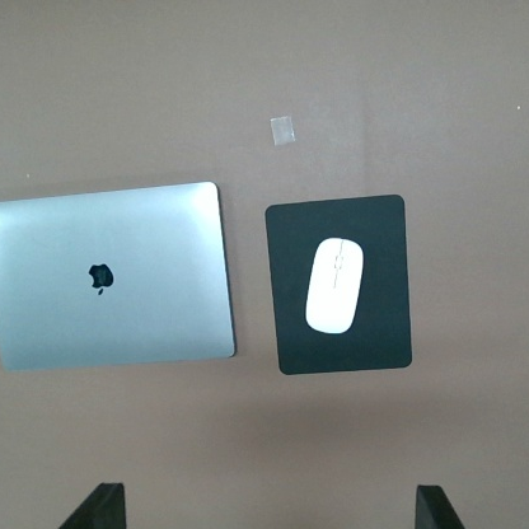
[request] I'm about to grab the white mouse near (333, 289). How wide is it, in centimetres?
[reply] 6.1
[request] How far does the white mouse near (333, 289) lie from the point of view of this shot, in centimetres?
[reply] 59.2
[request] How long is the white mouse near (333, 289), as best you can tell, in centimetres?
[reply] 11.4
